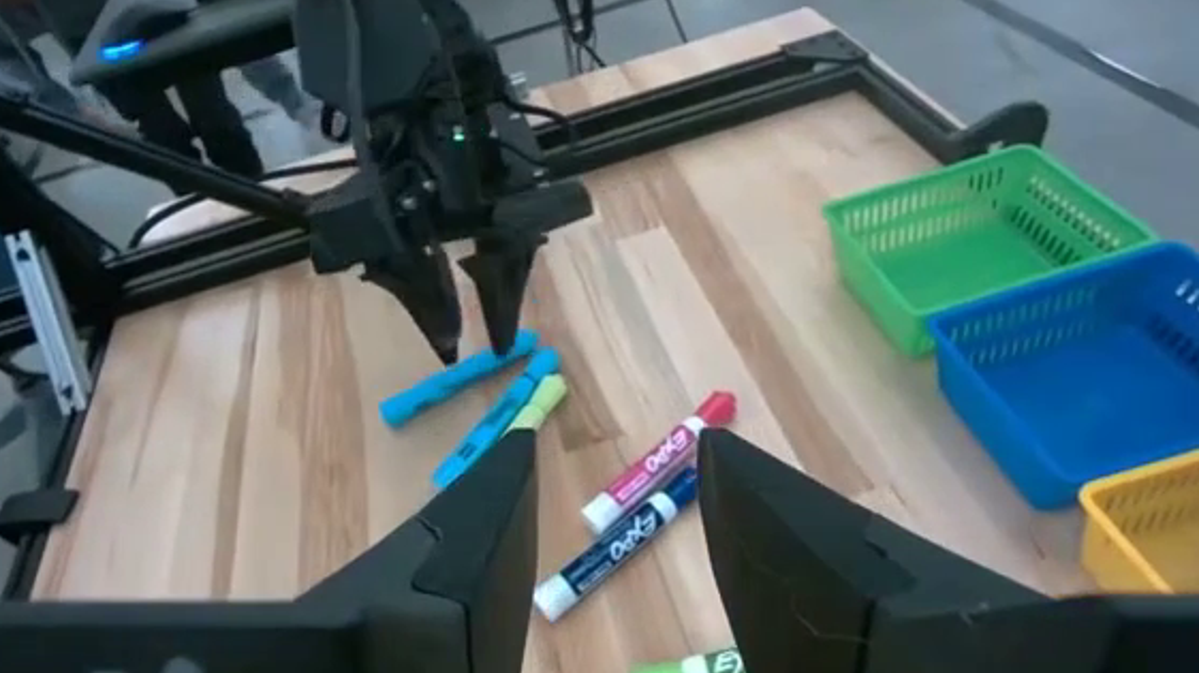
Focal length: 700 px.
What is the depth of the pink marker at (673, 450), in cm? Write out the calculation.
Actual size ~ 11.9 cm
Edge pixels: (590, 524), (734, 397)
Size in the image = sqrt((734 - 590)**2 + (524 - 397)**2) = 192 px
Distance from the camera = focal length * actual size / size in the image = 700 * 11.9 / 192 = 43.4 cm
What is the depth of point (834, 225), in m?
0.453
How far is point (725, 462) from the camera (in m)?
0.092
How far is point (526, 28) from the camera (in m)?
2.870
